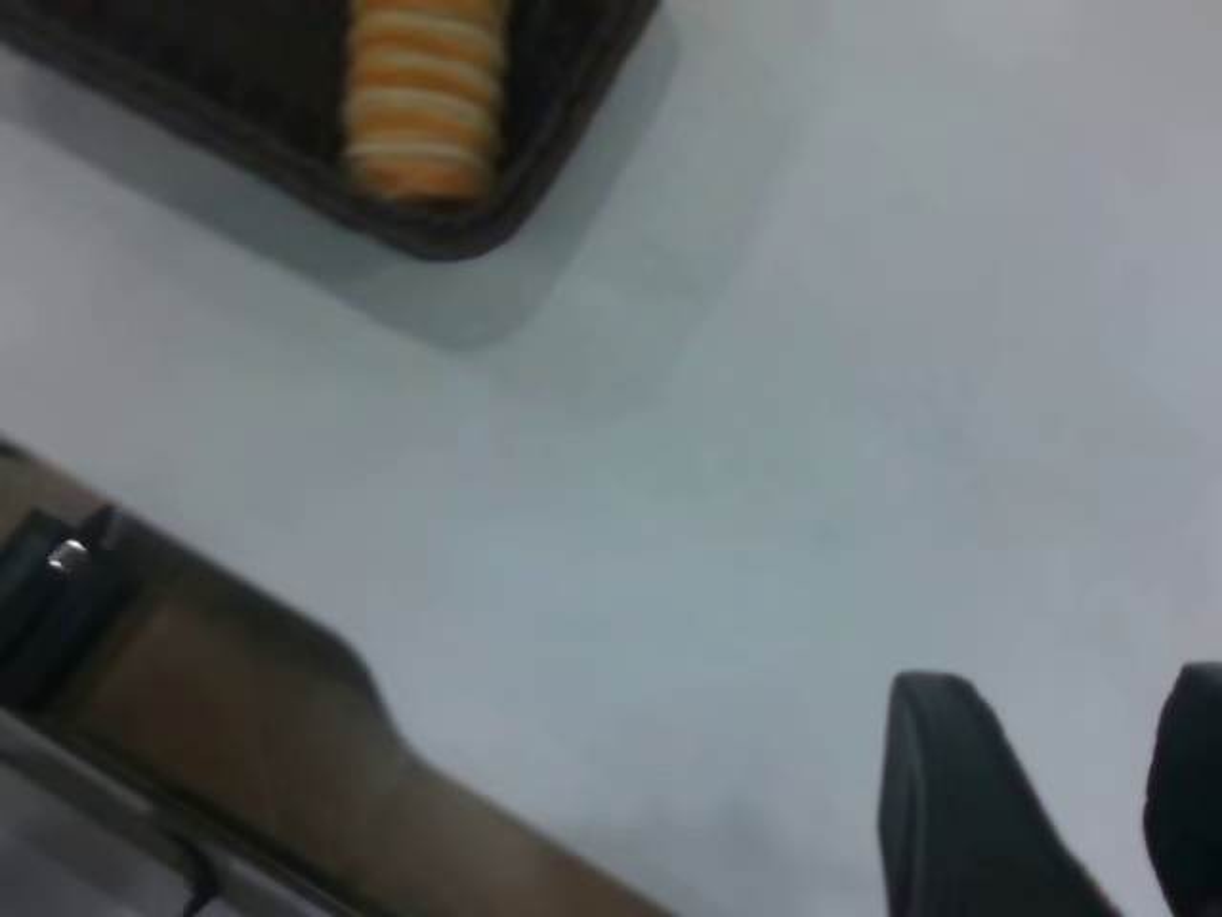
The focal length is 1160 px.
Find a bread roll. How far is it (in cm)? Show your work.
Location: (419, 96)
Edges: (345, 96), (501, 106)
Span in the image = √((501 - 345)² + (106 - 96)²) = 156 px
Physical span ≈ 6.1 cm
Distance = focal length · physical span / span in the image = 1160 · 6.1 / 156 = 45.4 cm
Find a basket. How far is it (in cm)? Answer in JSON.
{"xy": [457, 211], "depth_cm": 40.7}
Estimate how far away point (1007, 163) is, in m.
0.53
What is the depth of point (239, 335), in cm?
48.5
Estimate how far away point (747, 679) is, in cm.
46.6
